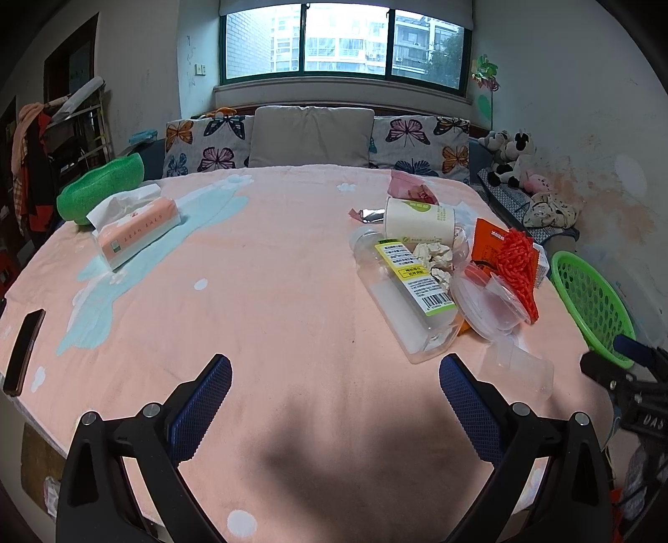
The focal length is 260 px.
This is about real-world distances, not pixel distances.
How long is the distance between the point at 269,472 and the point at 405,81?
231.5cm

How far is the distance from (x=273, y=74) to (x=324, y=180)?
1.792m

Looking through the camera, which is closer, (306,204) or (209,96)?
(306,204)

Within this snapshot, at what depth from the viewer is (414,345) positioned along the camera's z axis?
228 mm

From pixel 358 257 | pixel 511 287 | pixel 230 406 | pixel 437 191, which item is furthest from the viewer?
pixel 437 191

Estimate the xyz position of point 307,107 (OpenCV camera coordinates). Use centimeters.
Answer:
(-12.1, -85.2, 102.9)

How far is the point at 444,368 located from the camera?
106 millimetres

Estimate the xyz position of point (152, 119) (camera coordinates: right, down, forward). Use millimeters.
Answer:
(-1147, -1048, 1070)

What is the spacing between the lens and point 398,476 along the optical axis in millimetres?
141

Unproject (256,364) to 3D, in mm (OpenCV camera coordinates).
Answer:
(-65, 69, 208)

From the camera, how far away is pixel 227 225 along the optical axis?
380 millimetres

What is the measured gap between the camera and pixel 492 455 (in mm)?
55

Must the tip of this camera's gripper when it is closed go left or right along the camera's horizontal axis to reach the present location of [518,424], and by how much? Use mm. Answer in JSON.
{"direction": "right", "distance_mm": 57}

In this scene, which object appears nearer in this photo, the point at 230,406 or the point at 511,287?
the point at 230,406

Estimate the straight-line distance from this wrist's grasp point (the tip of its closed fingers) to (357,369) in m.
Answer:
0.089

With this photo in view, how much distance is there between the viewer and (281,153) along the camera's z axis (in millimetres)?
1086

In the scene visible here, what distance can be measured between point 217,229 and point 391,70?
2.050 m

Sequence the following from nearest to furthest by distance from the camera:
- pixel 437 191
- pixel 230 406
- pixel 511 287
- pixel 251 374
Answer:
pixel 230 406 < pixel 251 374 < pixel 511 287 < pixel 437 191

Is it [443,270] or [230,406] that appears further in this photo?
[443,270]

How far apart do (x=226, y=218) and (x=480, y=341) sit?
40.9cm

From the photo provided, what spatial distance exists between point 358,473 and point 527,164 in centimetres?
149.7

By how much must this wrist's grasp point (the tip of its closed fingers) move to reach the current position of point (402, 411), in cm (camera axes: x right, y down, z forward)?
(5.5, 6.5, 5.0)

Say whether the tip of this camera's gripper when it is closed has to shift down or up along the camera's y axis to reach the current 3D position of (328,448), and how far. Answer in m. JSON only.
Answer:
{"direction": "down", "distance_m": 0.083}

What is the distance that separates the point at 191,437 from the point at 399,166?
1264 millimetres

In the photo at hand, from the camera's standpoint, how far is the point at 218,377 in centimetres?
9.4

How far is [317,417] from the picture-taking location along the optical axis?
0.176m

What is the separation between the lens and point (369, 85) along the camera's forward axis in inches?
58.62
